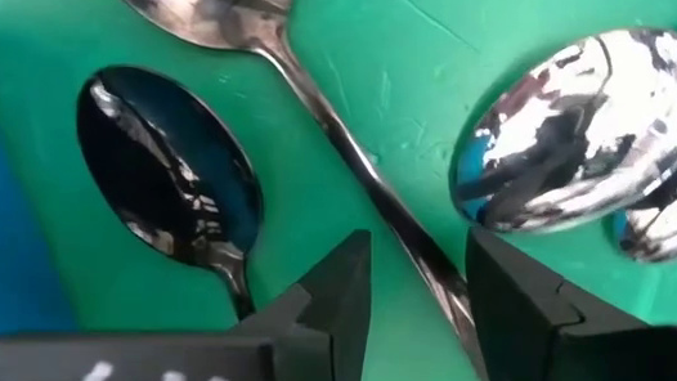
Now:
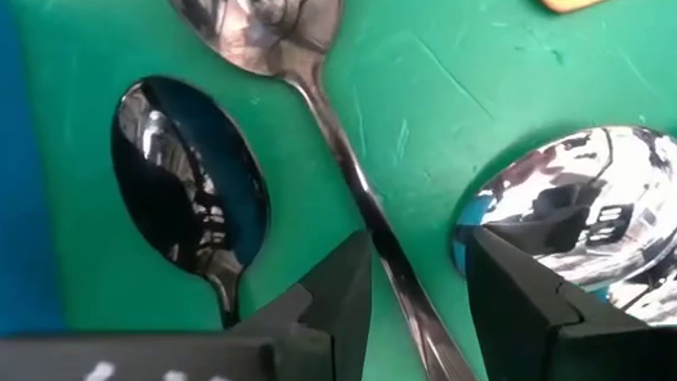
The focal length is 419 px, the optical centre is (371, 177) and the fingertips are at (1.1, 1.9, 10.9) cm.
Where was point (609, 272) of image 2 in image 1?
[624, 190]
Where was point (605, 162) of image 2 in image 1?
[605, 76]
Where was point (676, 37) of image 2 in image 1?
out of view
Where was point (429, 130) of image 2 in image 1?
[411, 77]
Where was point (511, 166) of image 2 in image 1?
[504, 98]
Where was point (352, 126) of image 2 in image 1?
[330, 87]
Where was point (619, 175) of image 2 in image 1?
[621, 87]
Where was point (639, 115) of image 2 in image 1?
[634, 18]
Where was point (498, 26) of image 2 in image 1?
out of view
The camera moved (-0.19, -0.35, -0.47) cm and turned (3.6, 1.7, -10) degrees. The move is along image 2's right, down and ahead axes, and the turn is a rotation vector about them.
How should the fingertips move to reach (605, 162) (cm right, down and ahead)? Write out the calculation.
In image 1: (605, 76)
Lens distortion: small, but there's too little parallax to triangulate reliably
Depth: about 10.5 cm
Right of the camera = (x - centre x) * depth / focal length = (605 - 371) * 10.5 / 419 = 5.9 cm
Down from the camera = (y - centre y) * depth / focal length = (162 - 177) * 10.5 / 419 = -0.4 cm
From the fingertips = (right, down, depth) - fingertips = (5.9, -0.4, 10.5) - (1.1, 1.9, 10.9) = (4.8, -2.3, -0.4) cm
Between the fingers? no
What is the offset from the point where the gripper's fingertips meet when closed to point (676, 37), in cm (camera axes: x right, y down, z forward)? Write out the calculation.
In image 1: out of view, so can't triangulate
Depth: about 11.5 cm
Right of the camera = (x - centre x) * depth / focal length = (676 - 371) * 11.5 / 419 = 8.4 cm
Down from the camera = (y - centre y) * depth / focal length = (37 - 177) * 11.5 / 419 = -3.8 cm
From the fingertips = (right, down, depth) - fingertips = (8.4, -3.8, 11.5) - (1.1, 1.9, 10.9) = (7.3, -5.7, 0.6) cm
Between the fingers? no
